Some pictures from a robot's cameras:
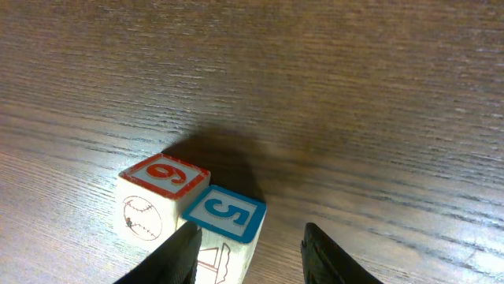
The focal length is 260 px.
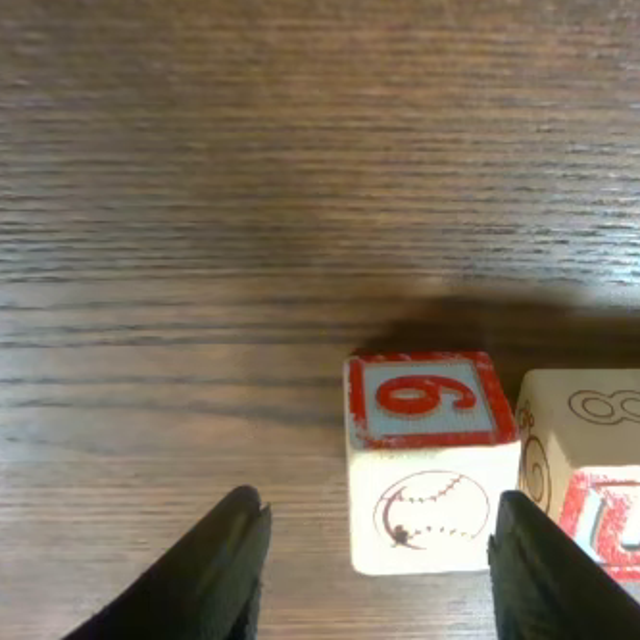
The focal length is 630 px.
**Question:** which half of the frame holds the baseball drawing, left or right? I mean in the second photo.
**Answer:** Right.

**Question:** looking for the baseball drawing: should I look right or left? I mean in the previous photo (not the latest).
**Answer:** Left.

